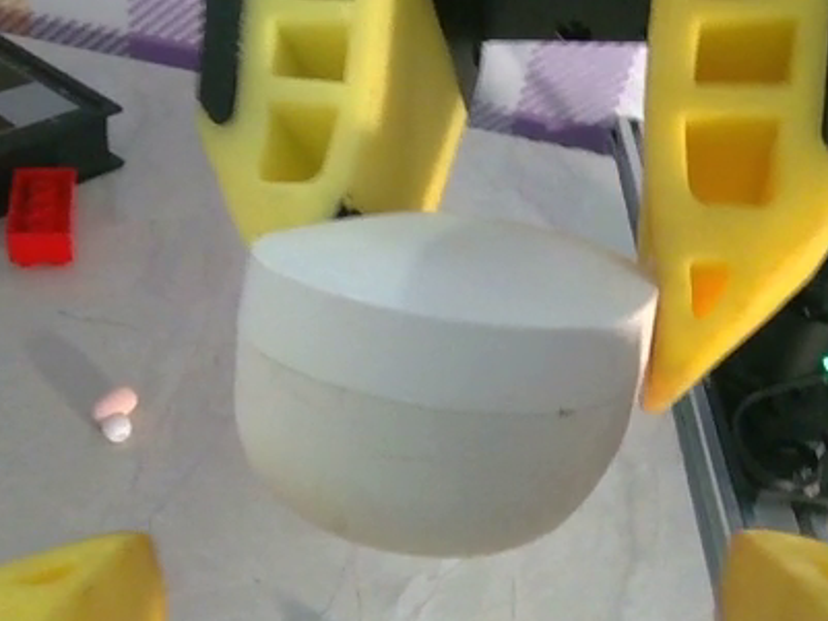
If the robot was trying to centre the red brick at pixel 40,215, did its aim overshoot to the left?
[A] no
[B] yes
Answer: [A]
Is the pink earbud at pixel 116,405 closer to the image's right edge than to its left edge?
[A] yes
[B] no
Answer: [B]
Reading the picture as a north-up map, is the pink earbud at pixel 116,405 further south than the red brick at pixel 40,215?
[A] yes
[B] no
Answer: [A]
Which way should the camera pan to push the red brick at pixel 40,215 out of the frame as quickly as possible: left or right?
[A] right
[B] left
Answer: [A]
